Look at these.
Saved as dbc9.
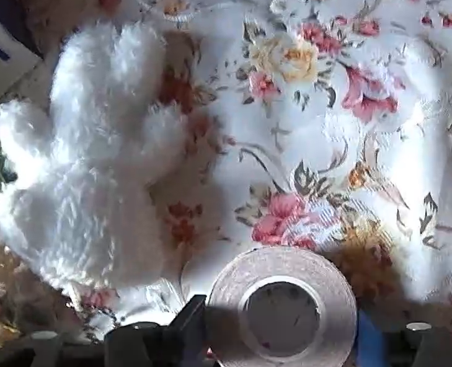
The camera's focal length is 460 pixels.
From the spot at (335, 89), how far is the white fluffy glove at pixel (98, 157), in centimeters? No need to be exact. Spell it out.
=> nine centimetres
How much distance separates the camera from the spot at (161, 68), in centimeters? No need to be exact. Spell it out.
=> eighteen centimetres
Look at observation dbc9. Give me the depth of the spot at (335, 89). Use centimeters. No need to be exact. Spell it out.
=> eighteen centimetres
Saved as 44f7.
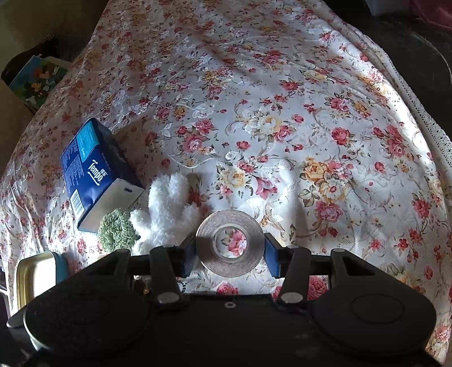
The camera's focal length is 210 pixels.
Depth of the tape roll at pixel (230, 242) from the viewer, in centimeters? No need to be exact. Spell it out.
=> twenty centimetres
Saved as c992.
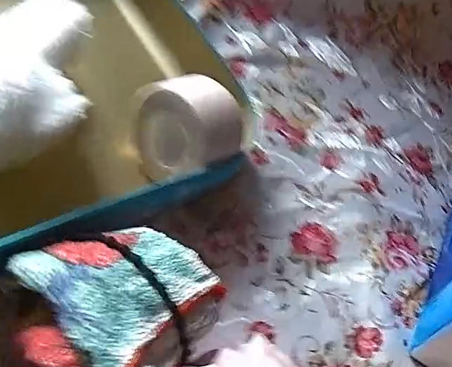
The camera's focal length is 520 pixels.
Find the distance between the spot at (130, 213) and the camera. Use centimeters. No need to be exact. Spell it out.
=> nineteen centimetres
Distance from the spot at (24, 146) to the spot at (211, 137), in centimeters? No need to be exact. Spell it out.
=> seven centimetres
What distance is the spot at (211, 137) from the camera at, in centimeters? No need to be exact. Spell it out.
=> twenty-one centimetres
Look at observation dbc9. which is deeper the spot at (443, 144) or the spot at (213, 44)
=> the spot at (213, 44)
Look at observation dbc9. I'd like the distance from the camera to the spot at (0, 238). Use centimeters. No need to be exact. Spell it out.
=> fourteen centimetres
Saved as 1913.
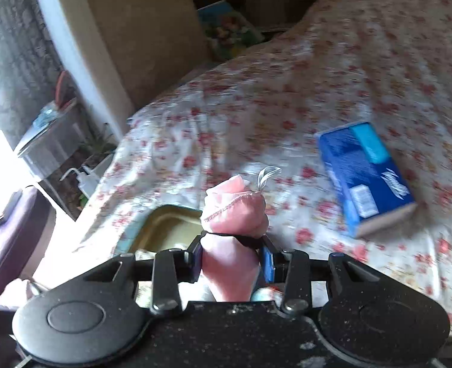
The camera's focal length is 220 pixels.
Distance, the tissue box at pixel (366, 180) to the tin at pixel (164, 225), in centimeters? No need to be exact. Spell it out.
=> thirty-one centimetres
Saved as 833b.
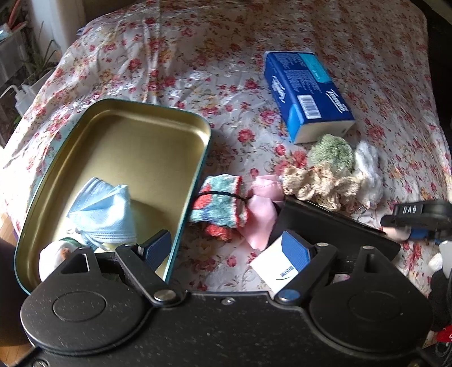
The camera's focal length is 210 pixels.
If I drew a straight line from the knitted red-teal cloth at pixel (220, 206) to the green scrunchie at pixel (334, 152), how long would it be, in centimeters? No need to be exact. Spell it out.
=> sixteen centimetres
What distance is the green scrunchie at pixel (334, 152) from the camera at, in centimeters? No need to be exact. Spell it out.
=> twenty-four centimetres
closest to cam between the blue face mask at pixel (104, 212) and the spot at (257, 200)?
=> the blue face mask at pixel (104, 212)
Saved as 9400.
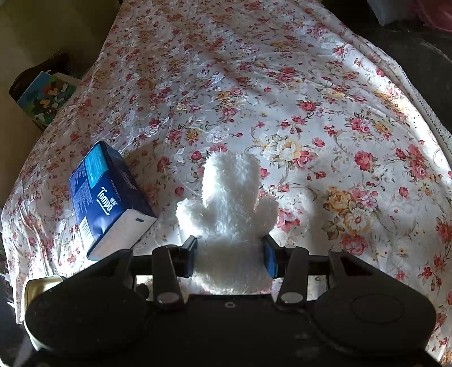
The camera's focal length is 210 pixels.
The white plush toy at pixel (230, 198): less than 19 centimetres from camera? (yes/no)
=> yes
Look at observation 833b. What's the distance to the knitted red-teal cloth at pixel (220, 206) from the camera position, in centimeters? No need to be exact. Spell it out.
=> twenty-one centimetres
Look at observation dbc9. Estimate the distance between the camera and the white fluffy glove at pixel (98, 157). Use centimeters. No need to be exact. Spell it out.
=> sixteen centimetres
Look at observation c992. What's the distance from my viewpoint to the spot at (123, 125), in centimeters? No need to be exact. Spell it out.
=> twenty-four centimetres
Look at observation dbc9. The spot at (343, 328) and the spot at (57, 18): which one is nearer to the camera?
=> the spot at (343, 328)
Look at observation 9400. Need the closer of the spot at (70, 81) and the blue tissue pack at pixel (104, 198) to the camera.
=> the blue tissue pack at pixel (104, 198)
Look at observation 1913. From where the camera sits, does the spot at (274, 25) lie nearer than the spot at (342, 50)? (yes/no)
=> no
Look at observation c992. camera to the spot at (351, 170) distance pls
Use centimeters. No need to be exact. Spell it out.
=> twenty-eight centimetres
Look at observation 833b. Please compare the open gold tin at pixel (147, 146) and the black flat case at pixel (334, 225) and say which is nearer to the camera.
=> the black flat case
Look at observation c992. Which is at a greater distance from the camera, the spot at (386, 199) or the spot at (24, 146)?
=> the spot at (386, 199)
